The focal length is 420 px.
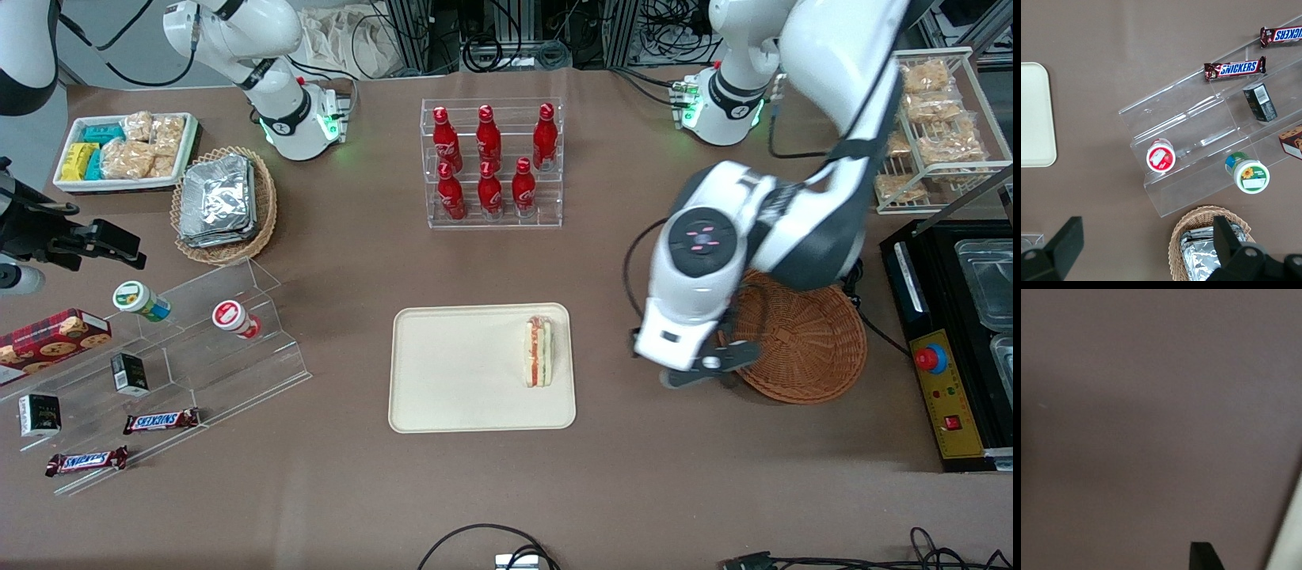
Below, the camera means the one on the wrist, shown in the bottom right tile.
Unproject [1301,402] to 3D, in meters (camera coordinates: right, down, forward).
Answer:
(0.129, -0.025, 0.409)

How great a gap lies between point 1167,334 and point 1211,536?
0.669ft

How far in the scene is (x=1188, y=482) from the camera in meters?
0.421

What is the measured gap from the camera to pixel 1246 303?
40.1 centimetres

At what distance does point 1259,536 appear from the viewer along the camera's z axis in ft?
1.392

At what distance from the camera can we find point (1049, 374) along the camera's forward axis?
0.413 metres

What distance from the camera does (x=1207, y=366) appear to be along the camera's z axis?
40.8 cm

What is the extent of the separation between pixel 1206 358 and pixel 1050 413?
0.544 feet

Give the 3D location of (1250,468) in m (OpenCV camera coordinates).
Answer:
(0.084, 0.038, 0.417)

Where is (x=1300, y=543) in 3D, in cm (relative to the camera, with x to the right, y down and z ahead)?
(13.0, 10.8, 41.9)

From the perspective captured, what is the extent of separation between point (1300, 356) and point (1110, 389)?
18.2 centimetres

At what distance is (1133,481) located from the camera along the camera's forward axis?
1.386 feet

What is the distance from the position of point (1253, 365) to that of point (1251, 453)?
84mm

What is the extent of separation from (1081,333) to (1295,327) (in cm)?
20.3

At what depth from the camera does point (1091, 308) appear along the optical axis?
405mm

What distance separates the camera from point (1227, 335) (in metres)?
0.405

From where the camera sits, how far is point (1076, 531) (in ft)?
1.410

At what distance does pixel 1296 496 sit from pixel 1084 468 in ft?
0.678
